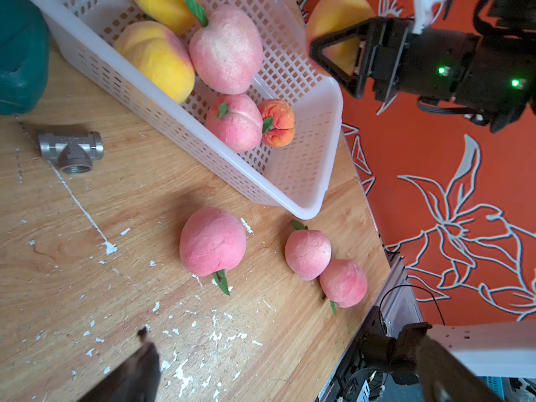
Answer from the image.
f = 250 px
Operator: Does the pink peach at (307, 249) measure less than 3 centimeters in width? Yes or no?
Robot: No
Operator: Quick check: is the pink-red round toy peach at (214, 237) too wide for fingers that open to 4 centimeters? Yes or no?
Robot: Yes
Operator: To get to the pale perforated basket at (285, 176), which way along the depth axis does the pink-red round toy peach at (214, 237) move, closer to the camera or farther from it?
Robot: farther
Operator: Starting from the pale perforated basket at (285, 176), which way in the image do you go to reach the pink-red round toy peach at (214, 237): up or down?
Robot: down
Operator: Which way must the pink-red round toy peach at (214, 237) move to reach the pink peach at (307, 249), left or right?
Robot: right
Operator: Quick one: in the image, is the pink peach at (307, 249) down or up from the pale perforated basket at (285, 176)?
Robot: down
